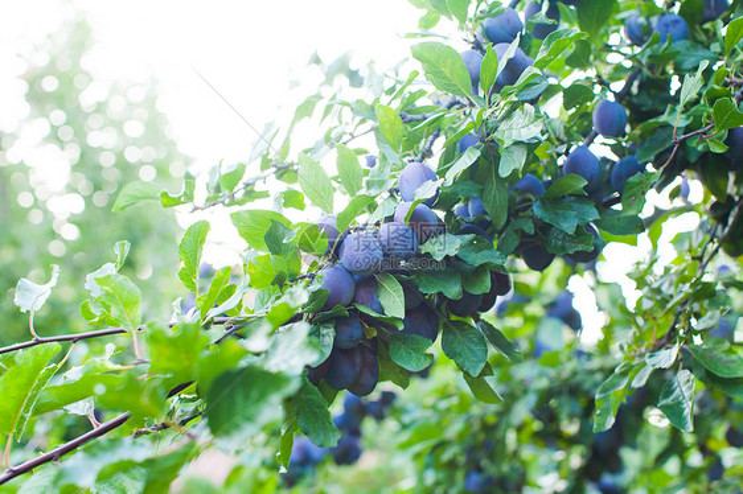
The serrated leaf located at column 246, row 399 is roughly 3.8 centimetres across.
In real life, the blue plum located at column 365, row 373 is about 3.8 centimetres long.
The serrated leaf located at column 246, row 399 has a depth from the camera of 36.2 centimetres.
